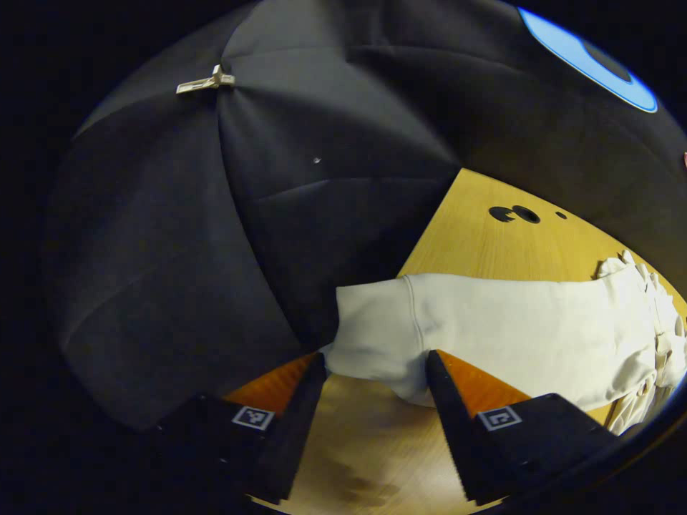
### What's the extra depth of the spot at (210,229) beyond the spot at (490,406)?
Close to 32.0 centimetres.

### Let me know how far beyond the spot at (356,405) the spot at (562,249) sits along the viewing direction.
Approximately 10.0 centimetres.

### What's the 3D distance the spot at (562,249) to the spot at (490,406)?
About 32.1 centimetres.

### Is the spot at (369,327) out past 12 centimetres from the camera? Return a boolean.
true

